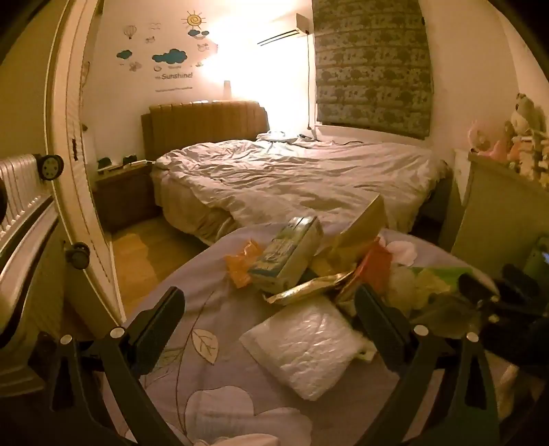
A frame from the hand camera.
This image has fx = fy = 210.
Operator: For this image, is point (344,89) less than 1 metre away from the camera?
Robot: no
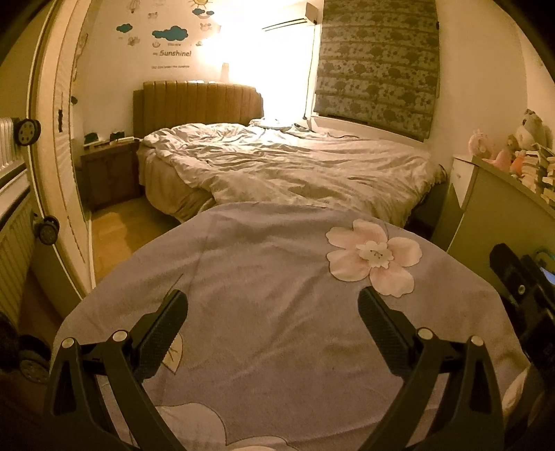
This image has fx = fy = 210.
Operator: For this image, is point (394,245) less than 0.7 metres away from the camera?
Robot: yes
